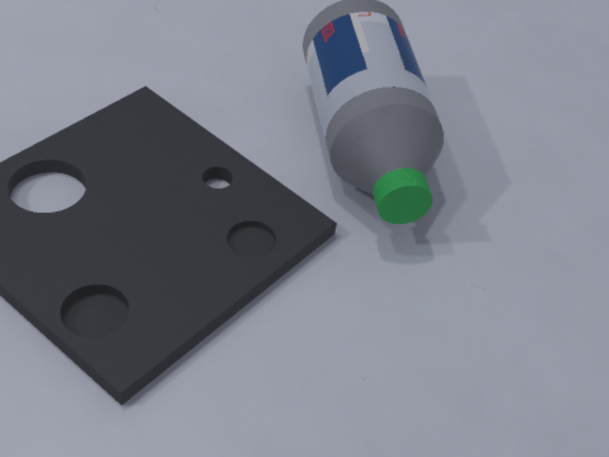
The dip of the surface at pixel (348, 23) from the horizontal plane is 22 degrees.
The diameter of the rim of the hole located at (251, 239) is 1.0 inches.
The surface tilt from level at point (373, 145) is 52 degrees.
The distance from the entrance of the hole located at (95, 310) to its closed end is 0.3 inches.
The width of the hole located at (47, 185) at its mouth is 1.5 inches.
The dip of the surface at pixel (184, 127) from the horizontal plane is 0 degrees.
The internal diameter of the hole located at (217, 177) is 0.7 inches.
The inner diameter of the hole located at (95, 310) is 1.2 inches.
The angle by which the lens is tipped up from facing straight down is 43 degrees.
